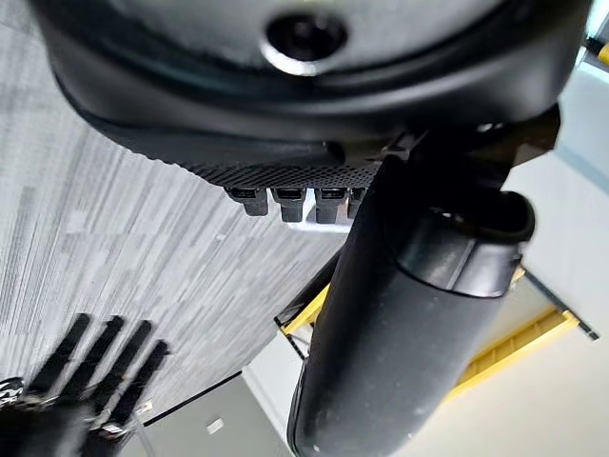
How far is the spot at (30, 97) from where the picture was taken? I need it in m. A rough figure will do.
Close to 0.48 meters.

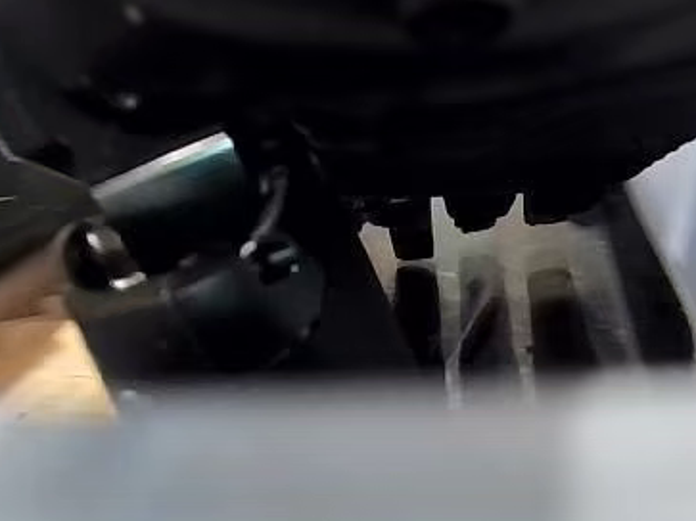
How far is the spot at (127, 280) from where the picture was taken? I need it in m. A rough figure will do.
Close to 0.07 meters.

